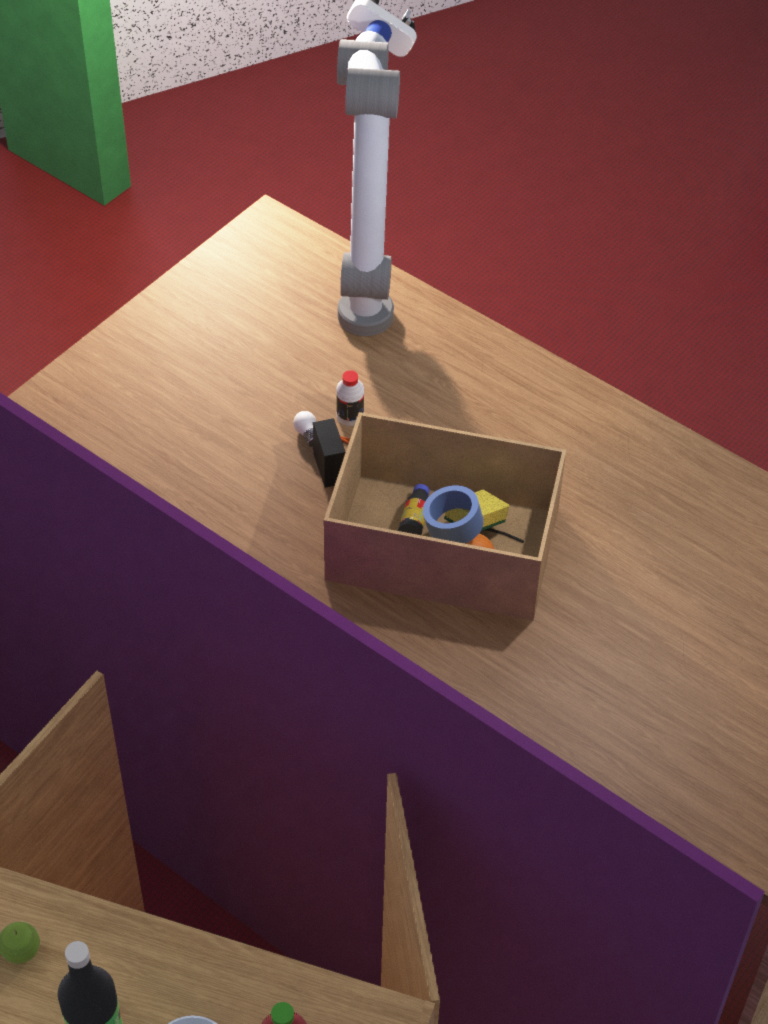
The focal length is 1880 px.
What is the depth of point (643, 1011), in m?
2.946
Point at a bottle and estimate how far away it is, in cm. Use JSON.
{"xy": [349, 398], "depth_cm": 354.1}
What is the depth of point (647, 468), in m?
3.543
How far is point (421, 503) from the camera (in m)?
3.413
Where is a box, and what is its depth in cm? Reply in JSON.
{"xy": [328, 450], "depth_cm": 343.9}
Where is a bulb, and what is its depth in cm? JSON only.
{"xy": [305, 425], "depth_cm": 355.0}
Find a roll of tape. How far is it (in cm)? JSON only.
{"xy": [450, 502], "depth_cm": 332.5}
